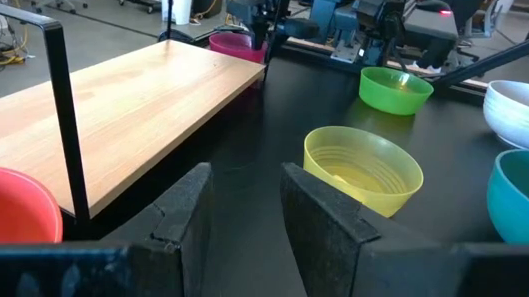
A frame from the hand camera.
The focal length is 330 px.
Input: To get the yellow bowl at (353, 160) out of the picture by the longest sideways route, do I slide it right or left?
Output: left
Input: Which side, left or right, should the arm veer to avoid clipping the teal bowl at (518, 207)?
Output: left
